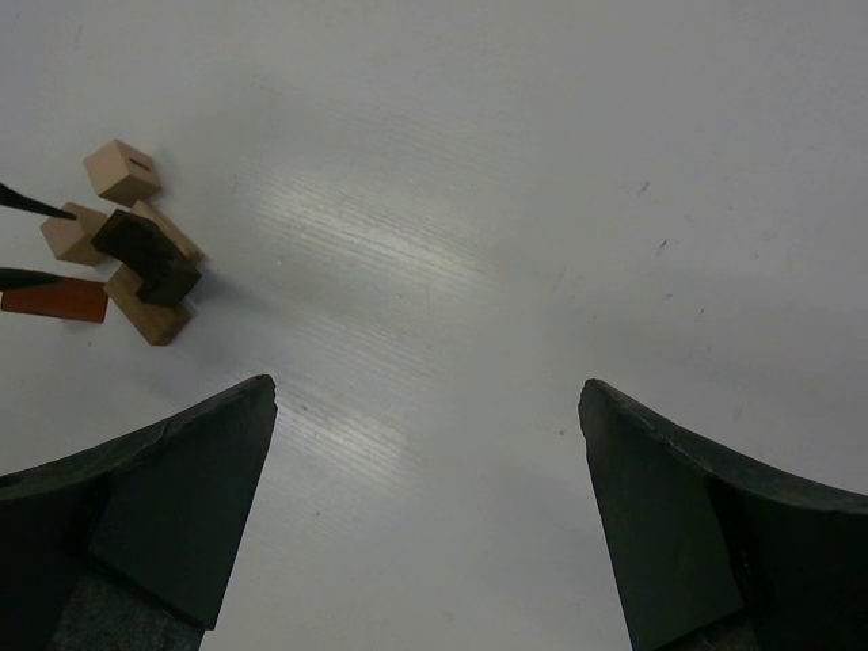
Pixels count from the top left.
To get the reddish-brown block at pixel (73,299) more centred, should the arm rotate the camera a bit right? -> no
Rotating the image by a half turn, which half holds the reddish-brown block at pixel (73,299), left or right? -> right
If the image is split into two equal columns numbered 0 and 1 from the left, which holds the cube at pixel (122,172), column 1 or column 0? -> column 0
If you had to point to where the cube at pixel (122,172) is, would you point left or right of centre? -> left
